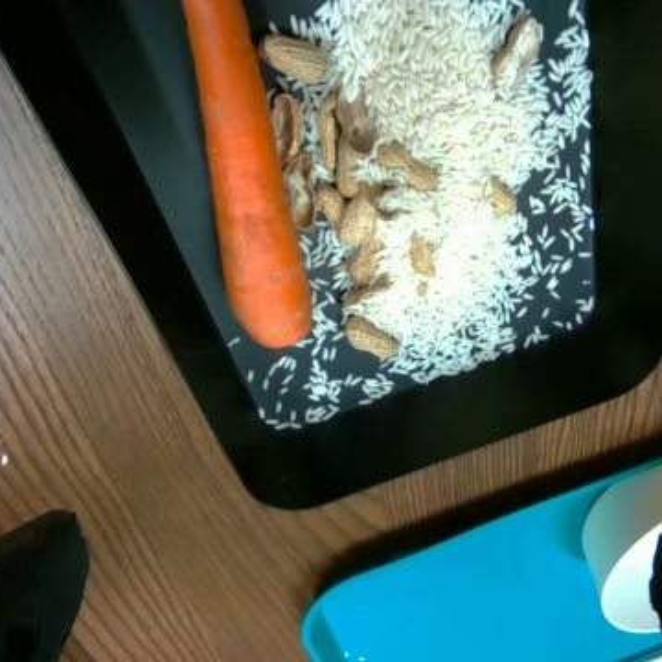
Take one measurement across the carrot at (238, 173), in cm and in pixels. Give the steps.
Physical size ≈ 2.2 cm
Edges: (212, 179), (278, 165)
Size in pixels = √((278 - 212)² + (179 - 165)²) = 67 px
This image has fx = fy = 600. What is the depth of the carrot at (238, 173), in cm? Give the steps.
Distance = focal length × physical size / size in pixels = 600 × 2.2 / 67 = 19.7 cm
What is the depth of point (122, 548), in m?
0.299
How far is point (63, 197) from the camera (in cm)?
20.4
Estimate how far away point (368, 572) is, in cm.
33.7
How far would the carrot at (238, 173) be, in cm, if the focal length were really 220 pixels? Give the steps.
Distance = focal length × physical size / size in pixels = 220 × 2.2 / 67 = 7.2 cm
